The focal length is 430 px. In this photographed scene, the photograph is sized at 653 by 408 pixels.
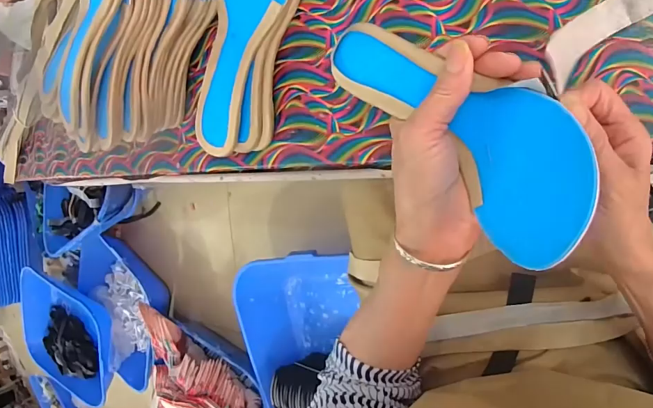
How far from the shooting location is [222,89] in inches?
15.45

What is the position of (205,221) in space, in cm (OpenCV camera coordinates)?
(-41.1, 6.2, 141.0)

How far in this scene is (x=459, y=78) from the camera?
0.238 m

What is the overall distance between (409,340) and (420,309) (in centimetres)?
4.3

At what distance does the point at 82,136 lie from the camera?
0.375 meters

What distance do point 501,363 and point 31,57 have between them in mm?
804

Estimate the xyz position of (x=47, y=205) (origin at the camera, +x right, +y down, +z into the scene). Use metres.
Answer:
(-1.051, 0.019, 1.353)

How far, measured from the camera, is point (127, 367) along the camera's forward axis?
157.0 centimetres

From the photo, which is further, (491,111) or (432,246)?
(432,246)

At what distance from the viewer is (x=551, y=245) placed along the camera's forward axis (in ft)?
0.624

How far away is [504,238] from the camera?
0.221m

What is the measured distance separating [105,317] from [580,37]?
1.673 metres

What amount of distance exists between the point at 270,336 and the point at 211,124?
930 millimetres

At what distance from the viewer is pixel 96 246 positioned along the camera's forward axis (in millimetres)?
1466

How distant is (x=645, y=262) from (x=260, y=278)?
105.7 cm

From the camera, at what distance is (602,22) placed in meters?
0.256

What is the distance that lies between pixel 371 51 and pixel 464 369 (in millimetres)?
297

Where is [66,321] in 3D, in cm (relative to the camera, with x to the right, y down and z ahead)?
(-113.9, 50.8, 155.6)

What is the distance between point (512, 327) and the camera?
0.380 metres
